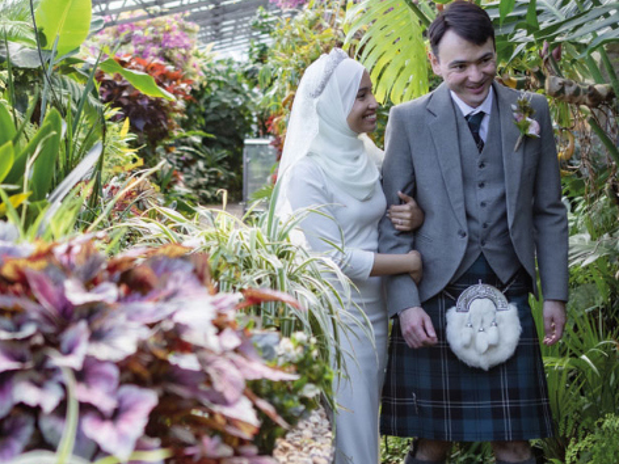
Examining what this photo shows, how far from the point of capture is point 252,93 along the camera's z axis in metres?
11.1

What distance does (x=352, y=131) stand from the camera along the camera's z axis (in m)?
2.65

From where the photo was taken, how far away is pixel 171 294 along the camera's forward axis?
1.18 m

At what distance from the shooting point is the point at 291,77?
643 cm

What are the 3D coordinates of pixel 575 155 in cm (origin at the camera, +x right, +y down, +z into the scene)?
(96, -28, 348)

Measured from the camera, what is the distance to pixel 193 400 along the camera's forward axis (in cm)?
109

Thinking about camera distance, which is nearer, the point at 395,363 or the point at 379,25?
the point at 395,363

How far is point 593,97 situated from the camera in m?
2.63

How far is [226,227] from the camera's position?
210 centimetres

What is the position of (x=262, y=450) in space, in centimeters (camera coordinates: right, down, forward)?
(-7, 32, 139)

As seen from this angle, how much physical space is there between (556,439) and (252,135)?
8012 mm

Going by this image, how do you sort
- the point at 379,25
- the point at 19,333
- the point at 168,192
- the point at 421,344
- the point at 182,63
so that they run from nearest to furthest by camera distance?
the point at 19,333 < the point at 421,344 < the point at 379,25 < the point at 168,192 < the point at 182,63

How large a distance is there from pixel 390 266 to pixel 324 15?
4083 mm

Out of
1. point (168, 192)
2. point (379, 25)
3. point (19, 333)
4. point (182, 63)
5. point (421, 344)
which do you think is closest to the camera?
point (19, 333)

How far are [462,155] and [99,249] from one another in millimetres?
1509

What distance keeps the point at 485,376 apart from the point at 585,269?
90cm

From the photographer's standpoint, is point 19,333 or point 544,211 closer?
point 19,333

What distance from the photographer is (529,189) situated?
2695 mm

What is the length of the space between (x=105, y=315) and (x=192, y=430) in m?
0.17

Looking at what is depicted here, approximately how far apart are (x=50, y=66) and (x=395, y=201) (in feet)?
3.40

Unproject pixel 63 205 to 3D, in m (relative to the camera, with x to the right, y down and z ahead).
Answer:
(-0.41, -0.04, 1.56)

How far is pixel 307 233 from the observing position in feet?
8.28

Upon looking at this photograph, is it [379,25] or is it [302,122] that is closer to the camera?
[302,122]
